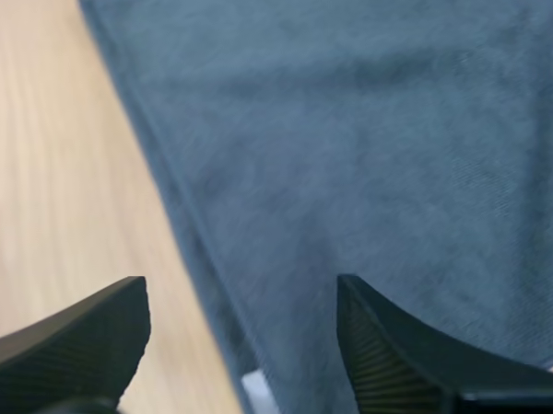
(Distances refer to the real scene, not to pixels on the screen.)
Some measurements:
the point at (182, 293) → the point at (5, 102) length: 0.167 m
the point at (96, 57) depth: 0.240 m
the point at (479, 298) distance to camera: 0.221 m
